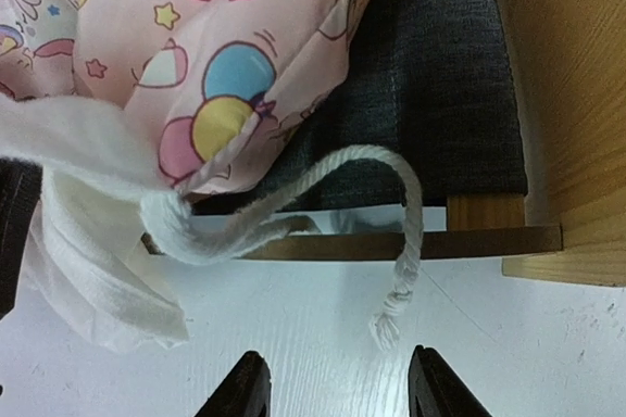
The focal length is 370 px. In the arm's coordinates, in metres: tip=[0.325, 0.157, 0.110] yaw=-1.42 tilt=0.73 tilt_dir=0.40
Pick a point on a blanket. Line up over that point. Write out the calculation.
Blanket: at (215, 27)
Going straight down, the gripper lands at: (384, 317)
Gap right in the picture ≈ -0.012 m
Gap up in the picture ≈ 0.070 m
Picture right, in the arm's axes = (cos(yaw), sin(yaw)) = (cos(-1.42), sin(-1.42)) = (0.150, -0.989)
Picture up, in the arm's axes = (-sin(yaw), cos(yaw)) = (0.989, 0.150)
Move = gap right × picture right + gap up × picture up = -0.012 × (0.150, -0.989) + 0.070 × (0.989, 0.150) = (0.067, 0.022) m
Goal = tip + move = (0.325, 0.157) + (0.067, 0.022) = (0.392, 0.179) m
Length of the move = √(0.067² + 0.022²) = 0.071 m
Lined up to begin with (within 0.02 m)? 0.071 ≥ 0.02, so no
